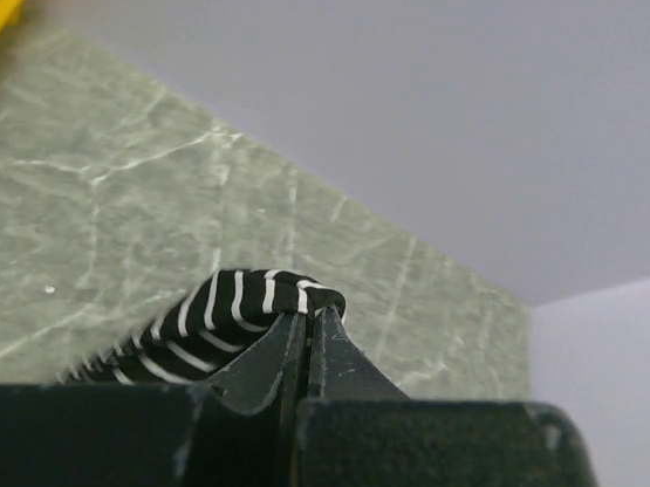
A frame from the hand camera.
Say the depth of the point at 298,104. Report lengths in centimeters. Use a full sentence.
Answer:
The point at 298,104 appears at a camera distance of 55.9 centimeters.
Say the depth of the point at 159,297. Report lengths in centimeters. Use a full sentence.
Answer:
The point at 159,297 appears at a camera distance of 46.0 centimeters.
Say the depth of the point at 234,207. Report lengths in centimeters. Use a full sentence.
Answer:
The point at 234,207 appears at a camera distance of 55.2 centimeters.
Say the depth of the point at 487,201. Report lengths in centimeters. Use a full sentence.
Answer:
The point at 487,201 appears at a camera distance of 66.4 centimeters.
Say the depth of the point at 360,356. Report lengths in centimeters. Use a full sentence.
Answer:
The point at 360,356 appears at a camera distance of 9.5 centimeters.
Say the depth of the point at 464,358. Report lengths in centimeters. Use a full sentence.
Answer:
The point at 464,358 appears at a camera distance of 73.5 centimeters.
